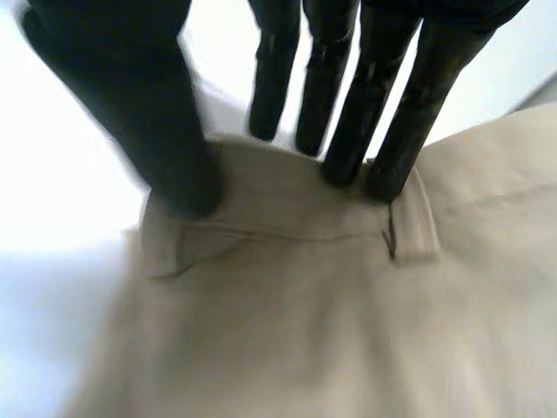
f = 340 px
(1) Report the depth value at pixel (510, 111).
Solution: 761 mm
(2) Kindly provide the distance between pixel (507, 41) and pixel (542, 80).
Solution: 144 mm
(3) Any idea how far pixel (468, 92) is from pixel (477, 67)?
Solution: 53 mm
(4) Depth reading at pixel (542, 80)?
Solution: 717 mm
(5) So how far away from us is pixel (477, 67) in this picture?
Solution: 680 mm
